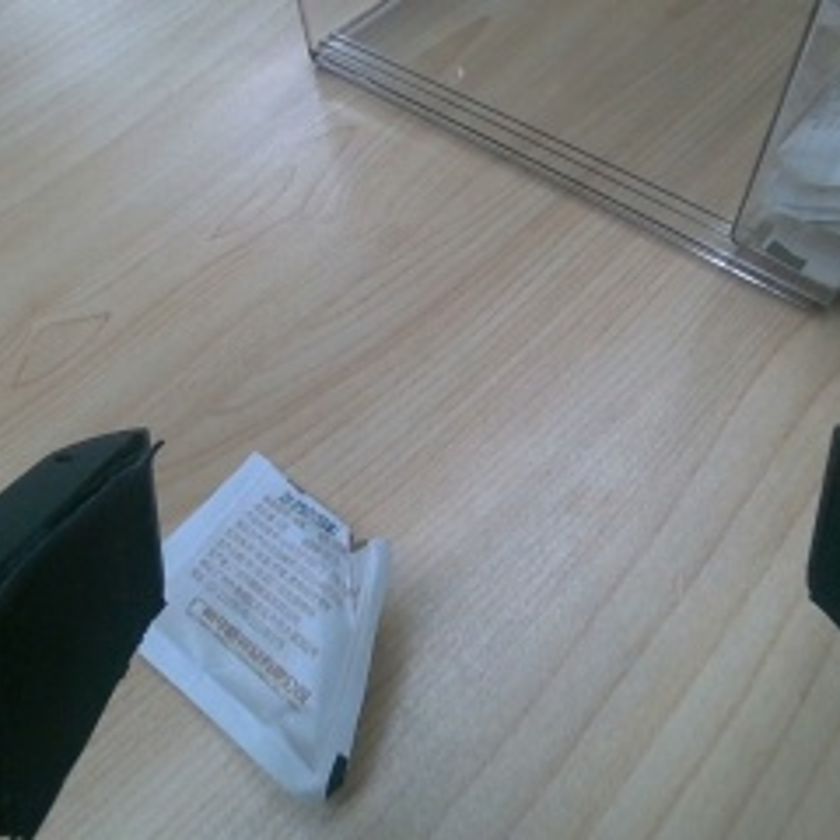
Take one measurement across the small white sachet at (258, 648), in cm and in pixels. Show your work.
Actual span ≈ 5.5 cm
Edge pixels: (236, 743), (297, 483)
Span in the image = √((297 − 236)² + (743 − 483)²) = 267 px
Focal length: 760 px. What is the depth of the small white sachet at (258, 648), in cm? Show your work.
Distance from the camera = focal length × actual span / span in the image = 760 × 5.5 / 267 = 15.7 cm
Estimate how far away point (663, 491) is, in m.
0.169
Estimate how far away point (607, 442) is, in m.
0.177
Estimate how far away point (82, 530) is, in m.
0.076
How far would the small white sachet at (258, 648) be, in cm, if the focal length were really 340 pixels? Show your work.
Distance from the camera = focal length × actual span / span in the image = 340 × 5.5 / 267 = 7.0 cm
